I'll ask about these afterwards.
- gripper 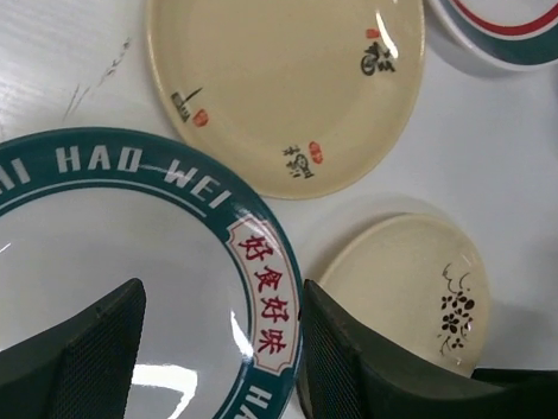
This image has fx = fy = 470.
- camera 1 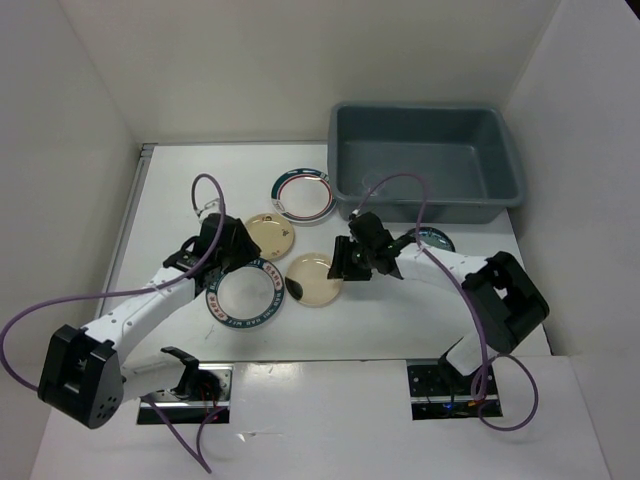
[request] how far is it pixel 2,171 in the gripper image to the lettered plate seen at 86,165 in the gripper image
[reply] approx. 1.2 inches
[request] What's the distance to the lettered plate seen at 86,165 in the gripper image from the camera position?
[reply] approx. 7.4 inches
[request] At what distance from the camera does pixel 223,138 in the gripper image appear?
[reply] approx. 8.8 inches
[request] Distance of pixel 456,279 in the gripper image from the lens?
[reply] approx. 12.6 inches
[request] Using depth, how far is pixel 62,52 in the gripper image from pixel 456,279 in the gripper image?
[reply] approx. 10.6 inches
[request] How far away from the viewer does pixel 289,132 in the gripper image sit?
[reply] approx. 9.6 inches
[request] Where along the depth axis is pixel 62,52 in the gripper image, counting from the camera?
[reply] approx. 7.5 inches
